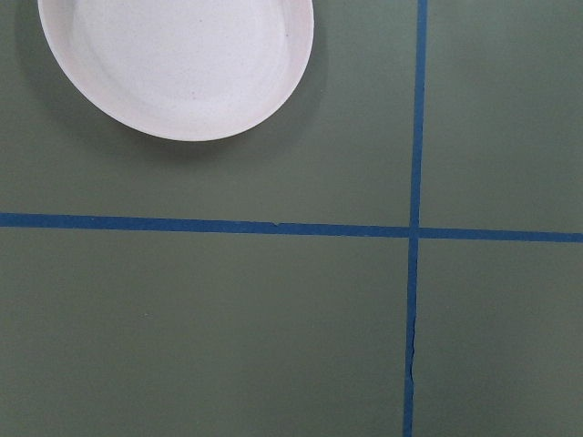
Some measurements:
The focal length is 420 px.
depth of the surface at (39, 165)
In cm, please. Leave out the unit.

31.2

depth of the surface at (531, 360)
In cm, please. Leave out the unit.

43.6

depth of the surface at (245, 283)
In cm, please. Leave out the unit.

35.5

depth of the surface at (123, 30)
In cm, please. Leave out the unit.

32.3

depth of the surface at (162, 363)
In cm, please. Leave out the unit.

33.7

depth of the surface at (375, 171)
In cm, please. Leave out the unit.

38.7

